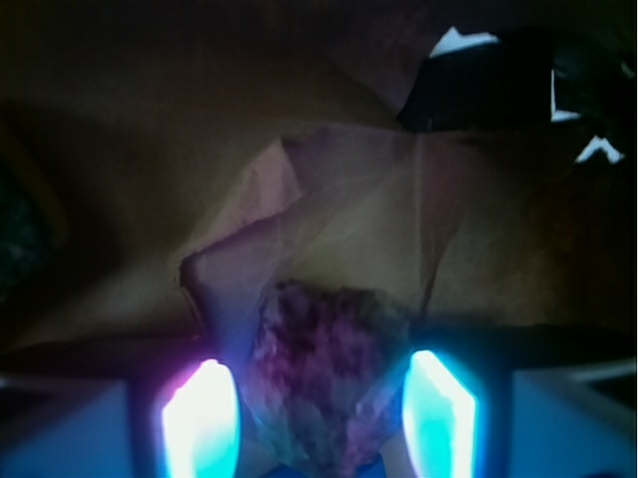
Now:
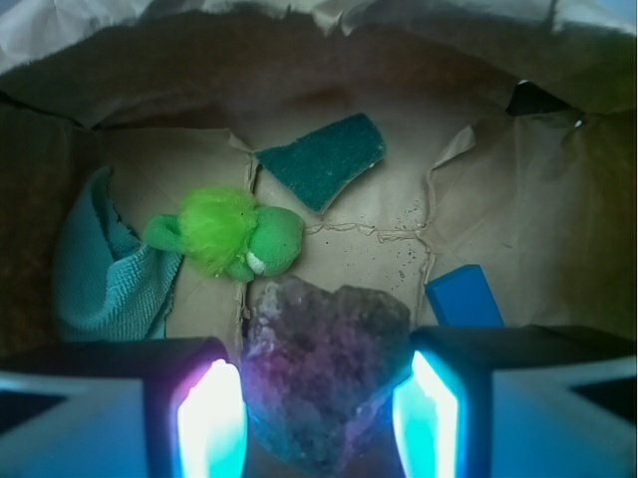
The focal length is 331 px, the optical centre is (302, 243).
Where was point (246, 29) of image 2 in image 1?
out of view
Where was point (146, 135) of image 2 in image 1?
out of view
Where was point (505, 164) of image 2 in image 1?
[403, 237]
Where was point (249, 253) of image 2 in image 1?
out of view
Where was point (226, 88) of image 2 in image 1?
out of view
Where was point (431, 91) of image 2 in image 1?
[235, 41]
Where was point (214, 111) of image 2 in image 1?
out of view
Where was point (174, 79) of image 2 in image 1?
out of view
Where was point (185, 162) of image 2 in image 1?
out of view
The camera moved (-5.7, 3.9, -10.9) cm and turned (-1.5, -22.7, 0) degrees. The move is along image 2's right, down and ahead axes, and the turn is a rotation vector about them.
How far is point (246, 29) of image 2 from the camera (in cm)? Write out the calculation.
Match in image 1: out of view, so can't triangulate
Estimated depth ≈ 13.0 cm
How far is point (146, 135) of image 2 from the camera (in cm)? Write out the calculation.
Match in image 1: out of view, so can't triangulate
Estimated depth ≈ 18.4 cm
